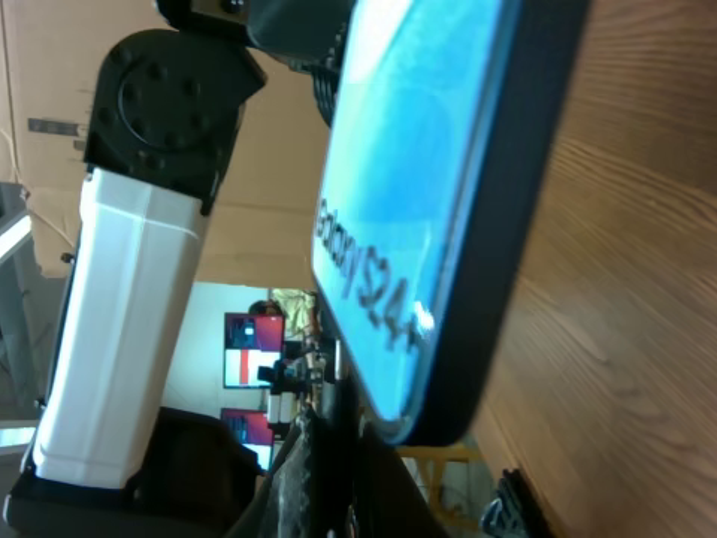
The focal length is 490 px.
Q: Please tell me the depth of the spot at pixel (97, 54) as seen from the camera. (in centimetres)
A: 65.9 cm
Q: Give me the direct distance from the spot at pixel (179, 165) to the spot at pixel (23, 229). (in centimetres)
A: 332.6 cm
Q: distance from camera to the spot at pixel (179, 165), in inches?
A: 8.7 in
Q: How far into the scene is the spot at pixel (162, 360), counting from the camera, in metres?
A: 0.265 m
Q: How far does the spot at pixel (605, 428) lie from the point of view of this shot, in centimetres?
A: 42.6 cm
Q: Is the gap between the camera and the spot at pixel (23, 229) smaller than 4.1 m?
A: yep
